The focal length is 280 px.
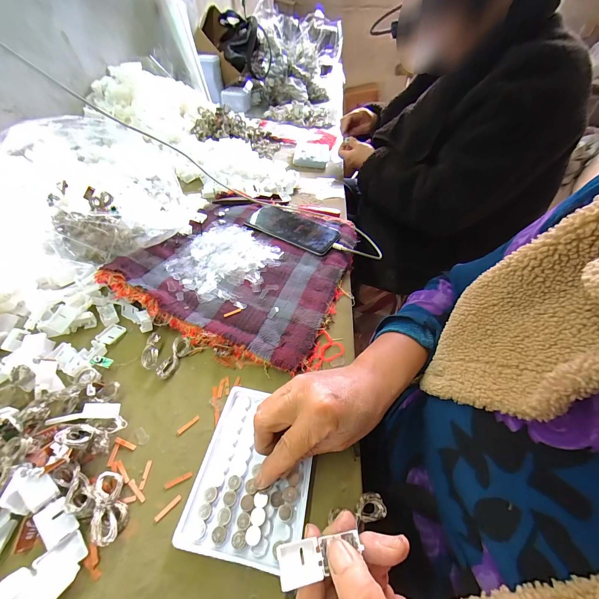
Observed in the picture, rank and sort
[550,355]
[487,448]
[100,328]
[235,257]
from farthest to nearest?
1. [235,257]
2. [100,328]
3. [487,448]
4. [550,355]

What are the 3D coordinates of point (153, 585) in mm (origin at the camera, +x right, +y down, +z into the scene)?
(-102, 200, 196)

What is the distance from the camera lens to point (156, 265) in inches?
15.67

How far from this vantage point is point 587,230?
0.18m

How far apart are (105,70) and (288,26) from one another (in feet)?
3.33

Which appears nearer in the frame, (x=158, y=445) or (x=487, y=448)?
(x=487, y=448)

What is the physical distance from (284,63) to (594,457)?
5.455ft

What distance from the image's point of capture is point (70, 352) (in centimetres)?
30.6

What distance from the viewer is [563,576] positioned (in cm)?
16.5

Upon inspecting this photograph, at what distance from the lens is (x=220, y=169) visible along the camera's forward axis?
63.5cm

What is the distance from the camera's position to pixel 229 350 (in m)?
0.33

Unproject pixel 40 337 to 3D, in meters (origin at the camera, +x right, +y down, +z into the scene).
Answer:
(-0.287, 0.042, 0.311)

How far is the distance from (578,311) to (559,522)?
0.441 feet

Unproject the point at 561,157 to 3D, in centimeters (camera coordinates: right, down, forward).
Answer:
(51.9, -28.2, 55.6)

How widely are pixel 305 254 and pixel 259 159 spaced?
444mm

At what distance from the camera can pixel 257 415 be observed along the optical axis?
0.751 ft

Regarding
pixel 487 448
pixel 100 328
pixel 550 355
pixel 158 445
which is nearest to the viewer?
pixel 550 355

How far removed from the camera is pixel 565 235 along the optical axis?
0.19m

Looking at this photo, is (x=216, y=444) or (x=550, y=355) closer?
(x=550, y=355)

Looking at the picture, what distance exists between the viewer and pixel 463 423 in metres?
0.24

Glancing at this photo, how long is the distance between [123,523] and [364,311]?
123.4cm

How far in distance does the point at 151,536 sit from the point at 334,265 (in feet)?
1.18

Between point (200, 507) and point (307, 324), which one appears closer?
point (200, 507)
